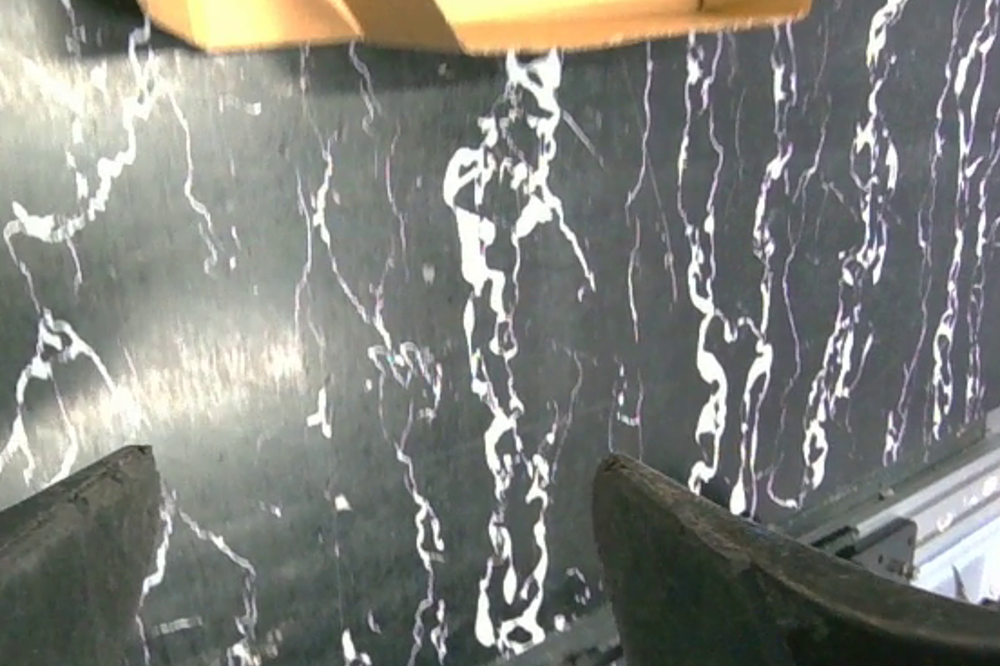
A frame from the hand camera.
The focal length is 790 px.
(1) How far should you strafe to line up with the box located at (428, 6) in m?
Solution: right by 0.014 metres
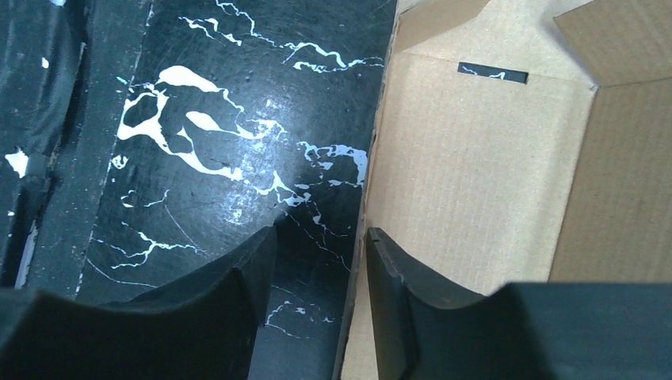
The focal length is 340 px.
(2) How far should you strafe to line up with the box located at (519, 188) in m?
Solution: right by 0.089 metres
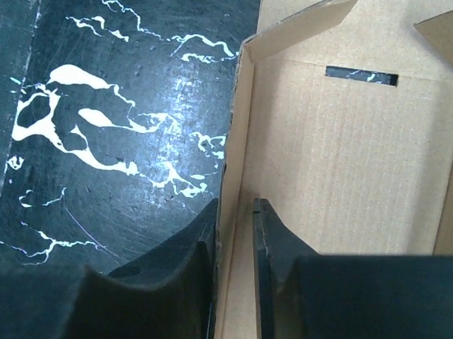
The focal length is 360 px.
(3) How far should you strafe to line up with the box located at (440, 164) in m?
Solution: right by 0.087 metres
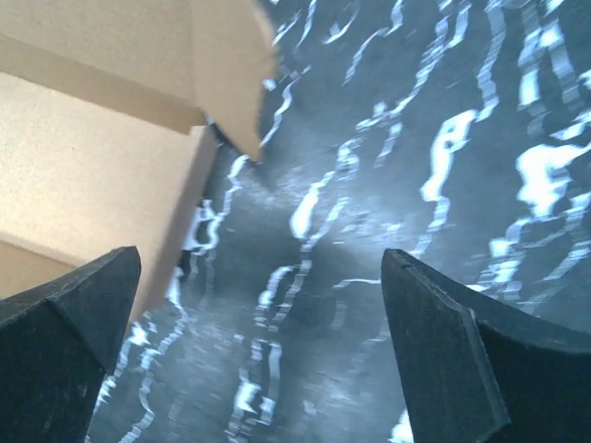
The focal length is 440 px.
(4) How far should you strafe to line up with the box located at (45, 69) in m?
Solution: left by 0.107 metres
